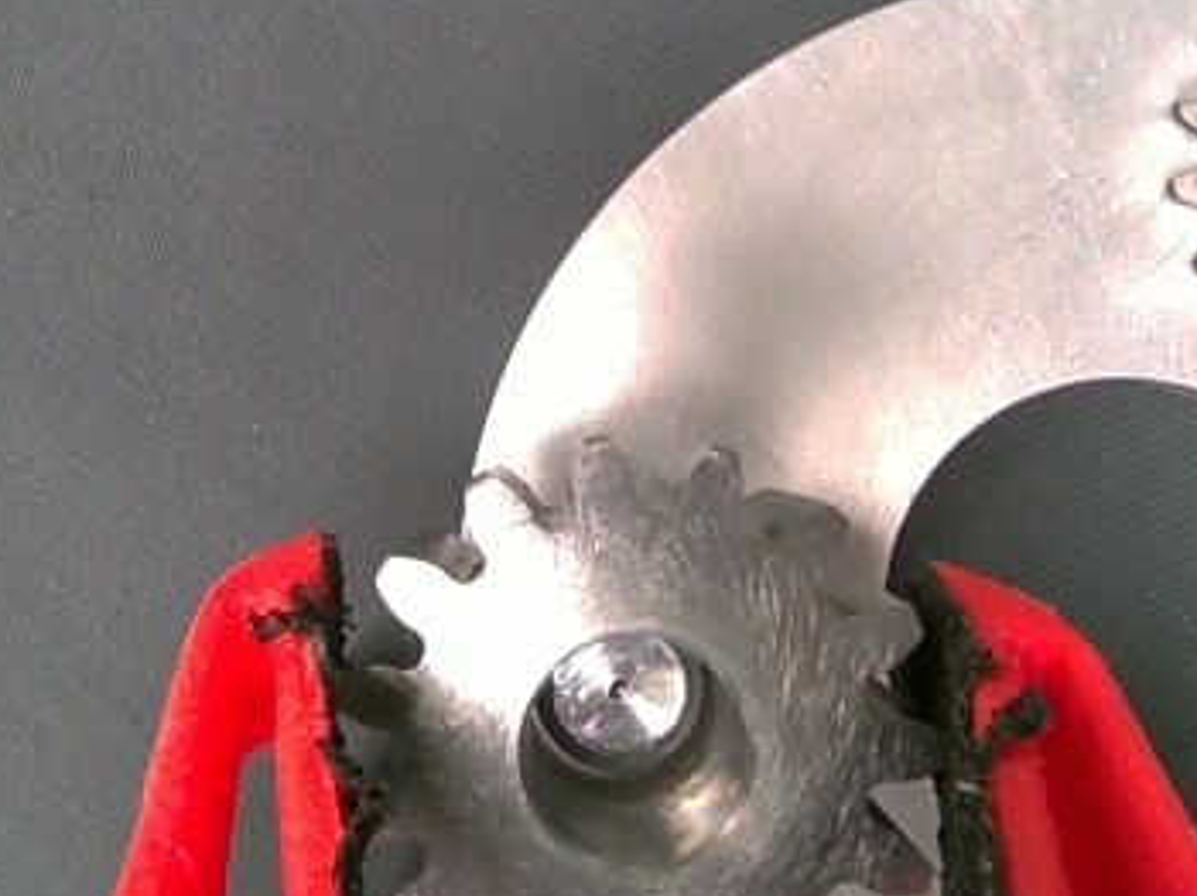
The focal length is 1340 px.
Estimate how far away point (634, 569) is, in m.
0.087
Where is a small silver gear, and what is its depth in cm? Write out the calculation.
Position in the image: (682, 860)
Endpoints: (388, 768), (935, 737)
Apparent size = sqrt((935 - 388)^2 + (768 - 737)^2) = 548 px
True size: about 3.5 cm
Depth = focal length * true size / apparent size = 1340 * 3.5 / 548 = 8.6 cm
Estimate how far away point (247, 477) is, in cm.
14.3
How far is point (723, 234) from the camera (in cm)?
13.7
